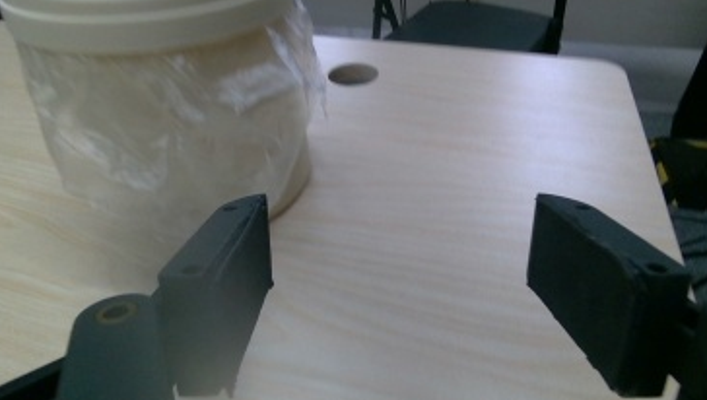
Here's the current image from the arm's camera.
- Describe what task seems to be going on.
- The gripper is held open over the table near a plastic-lined container, perhaps about to pick something up or drop something in, but the exact task isn't clear.
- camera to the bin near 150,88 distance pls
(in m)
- 0.184 m.
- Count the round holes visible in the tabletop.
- There is one round hole visible in the tabletop.
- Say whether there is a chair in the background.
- Yes, part of a dark chair is visible behind the table.
